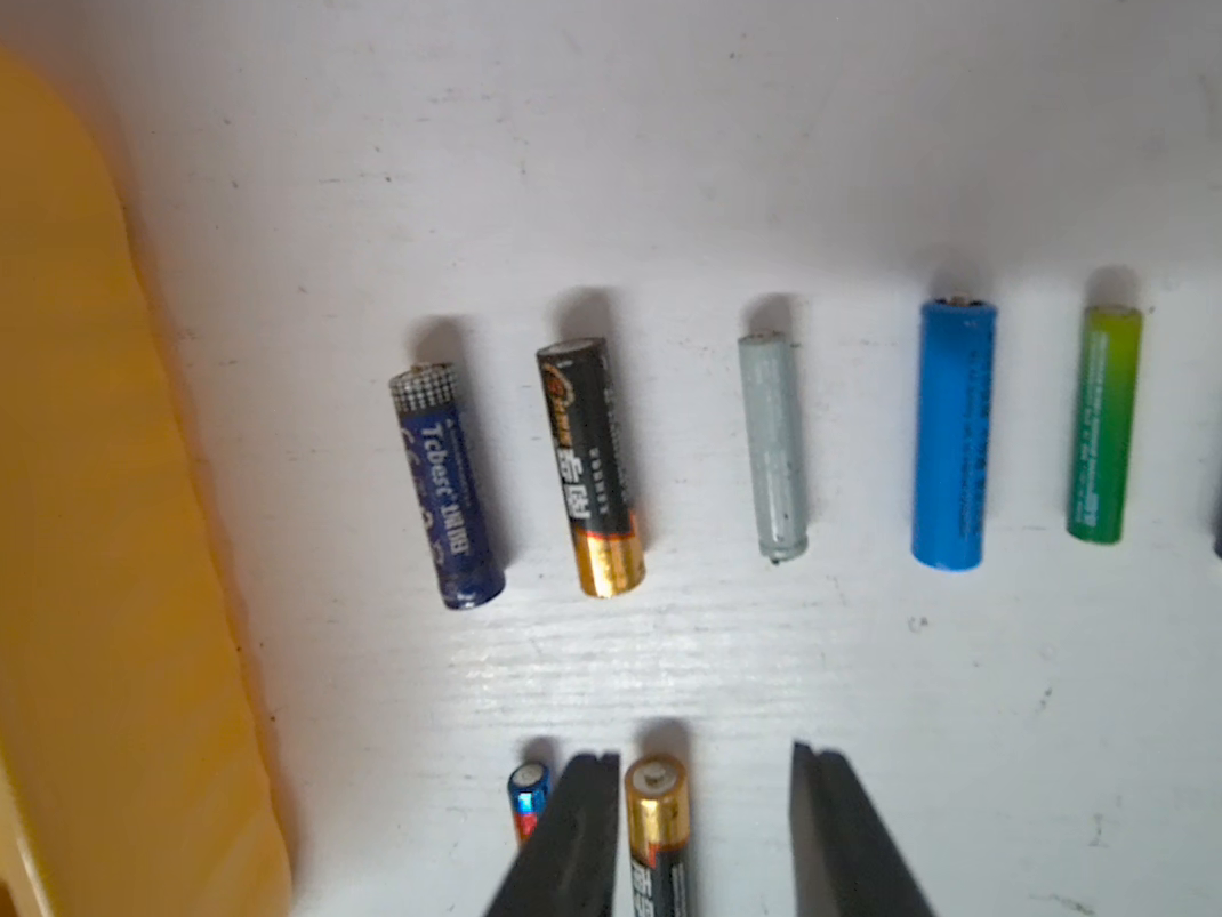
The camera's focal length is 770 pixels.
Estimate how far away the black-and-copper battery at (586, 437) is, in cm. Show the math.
True size ≈ 4.9 cm
Endpoints: (569, 340), (616, 594)
Size in pixels = √((616 − 569)² + (594 − 340)²) = 258 px
Distance = focal length × true size ÷ size in pixels = 770 × 4.9 ÷ 258 = 14.6 cm
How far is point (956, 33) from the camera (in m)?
0.142
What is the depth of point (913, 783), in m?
0.173
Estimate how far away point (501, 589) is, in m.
0.163
